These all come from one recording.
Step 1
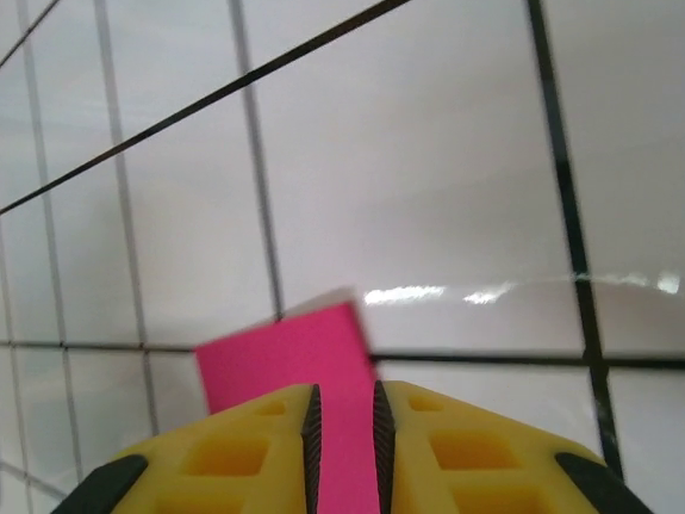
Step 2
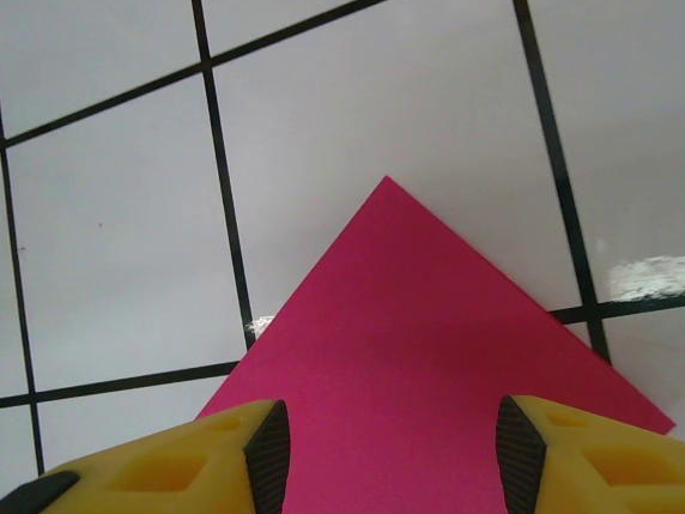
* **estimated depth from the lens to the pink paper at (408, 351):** 0.13 m
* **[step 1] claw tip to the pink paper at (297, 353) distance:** 0.07 m
